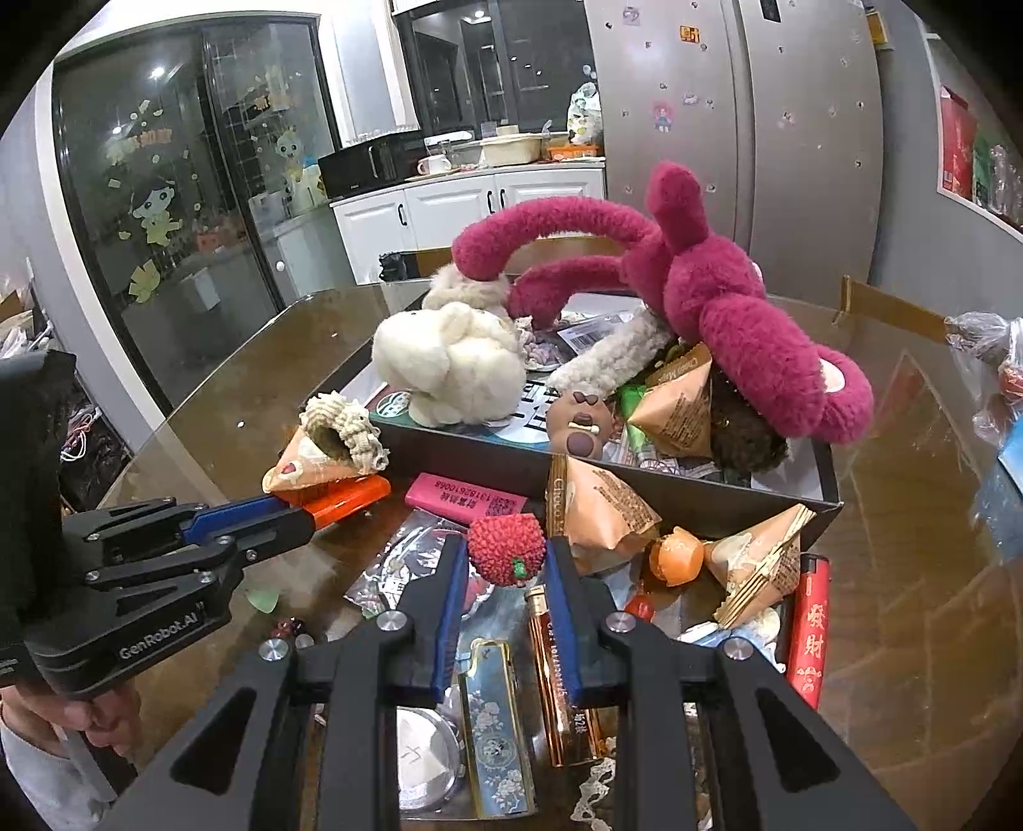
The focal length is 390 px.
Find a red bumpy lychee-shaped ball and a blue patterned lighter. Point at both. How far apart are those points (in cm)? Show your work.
Red bumpy lychee-shaped ball: at (506, 550), depth: about 11.2 cm
Blue patterned lighter: at (496, 723), depth: about 12.1 cm
Offset in the image plane: about 7.5 cm
Depth offset = 12.1 - 11.2 = 0.9 cm
Distance = sqrt(offset in the image plane^2 + depth offset^2) = sqrt(7.5^2 + 0.9^2) = 7.6 cm
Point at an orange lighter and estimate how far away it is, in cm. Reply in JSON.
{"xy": [349, 497], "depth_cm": 19.4}
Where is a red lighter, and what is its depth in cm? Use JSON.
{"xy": [809, 633], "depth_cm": 11.7}
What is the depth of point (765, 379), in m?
0.140
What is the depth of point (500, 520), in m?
0.120
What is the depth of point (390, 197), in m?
1.510
